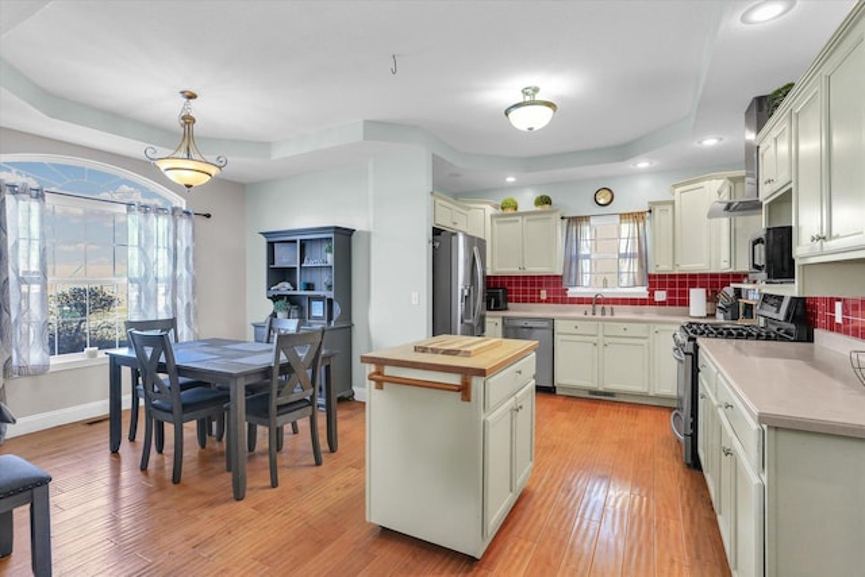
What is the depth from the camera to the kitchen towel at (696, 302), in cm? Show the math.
Edges: (698, 287), (697, 317)
Real size parallel to the image plane: about 30.8 cm
Size in the image = sqrt((698 - 697)^2 + (317 - 287)^2) = 30 px
Focal length: about 440 px
Depth = focal length * real size / size in the image = 440 * 30.8 / 30 = 451.7 cm
